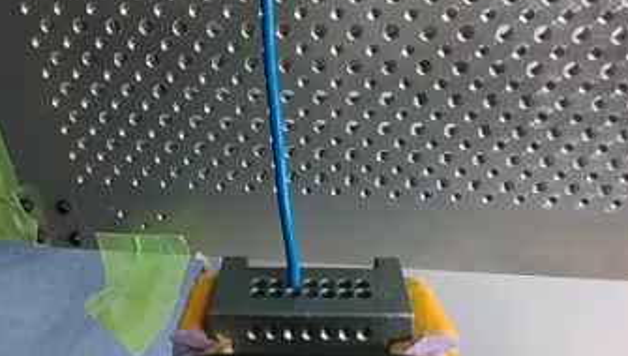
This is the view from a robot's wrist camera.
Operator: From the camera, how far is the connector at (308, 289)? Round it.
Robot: 12 cm
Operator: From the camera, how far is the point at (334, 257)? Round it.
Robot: 42 cm
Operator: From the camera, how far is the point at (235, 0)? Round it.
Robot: 32 cm
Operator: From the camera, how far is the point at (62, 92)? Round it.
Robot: 36 cm
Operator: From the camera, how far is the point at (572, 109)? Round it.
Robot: 34 cm
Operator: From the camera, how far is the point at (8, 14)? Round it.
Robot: 34 cm
